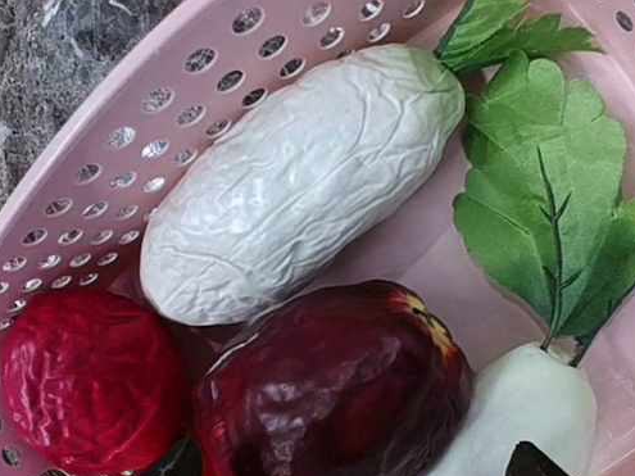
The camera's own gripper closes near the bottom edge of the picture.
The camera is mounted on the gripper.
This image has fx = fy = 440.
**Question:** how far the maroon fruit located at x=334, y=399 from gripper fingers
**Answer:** 1.8 cm

